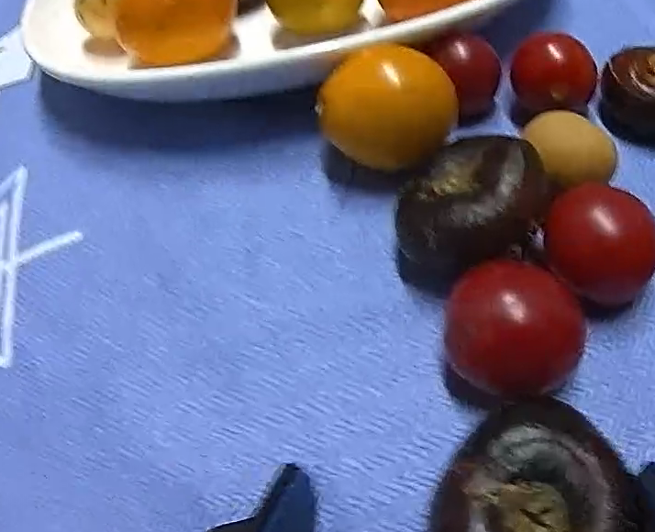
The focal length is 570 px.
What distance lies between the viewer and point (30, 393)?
15.1 centimetres

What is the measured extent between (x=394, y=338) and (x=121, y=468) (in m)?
0.08

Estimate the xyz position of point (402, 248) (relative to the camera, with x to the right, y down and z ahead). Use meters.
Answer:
(0.019, -0.005, 0.143)

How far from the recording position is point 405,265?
0.501 ft

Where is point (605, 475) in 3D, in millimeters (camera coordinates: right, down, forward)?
(52, 40, 93)

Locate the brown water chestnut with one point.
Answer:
(534, 524)

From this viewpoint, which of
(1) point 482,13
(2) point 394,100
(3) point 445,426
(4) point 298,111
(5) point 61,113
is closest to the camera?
(3) point 445,426

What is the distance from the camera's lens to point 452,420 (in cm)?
12.6

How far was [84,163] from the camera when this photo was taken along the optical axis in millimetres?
201

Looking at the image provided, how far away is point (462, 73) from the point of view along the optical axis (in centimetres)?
16.7

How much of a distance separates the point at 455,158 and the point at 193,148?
0.10 metres

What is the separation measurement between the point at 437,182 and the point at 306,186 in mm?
49

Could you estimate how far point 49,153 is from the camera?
211 millimetres

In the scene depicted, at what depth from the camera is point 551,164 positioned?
0.14m

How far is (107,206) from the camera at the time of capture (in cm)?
18.5

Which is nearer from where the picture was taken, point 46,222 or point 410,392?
point 410,392

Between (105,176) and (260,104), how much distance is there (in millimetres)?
62

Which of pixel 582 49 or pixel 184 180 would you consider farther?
pixel 184 180
